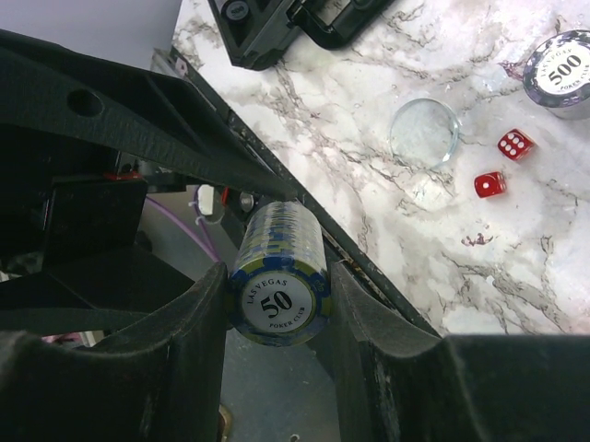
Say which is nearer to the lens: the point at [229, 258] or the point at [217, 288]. The point at [217, 288] is in front.
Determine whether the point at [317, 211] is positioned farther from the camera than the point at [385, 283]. Yes.
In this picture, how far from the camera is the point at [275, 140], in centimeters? Roughly 46.4 cm from the viewpoint.
